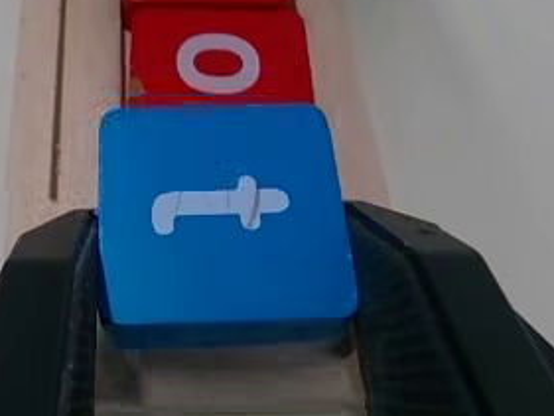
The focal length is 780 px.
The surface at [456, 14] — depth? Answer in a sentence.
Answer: The picture puts the surface at [456, 14] at a depth of 16.4 cm.
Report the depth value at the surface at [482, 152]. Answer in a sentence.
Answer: The surface at [482, 152] is at a depth of 14.9 cm.
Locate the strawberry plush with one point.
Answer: I can't find the strawberry plush in this picture.
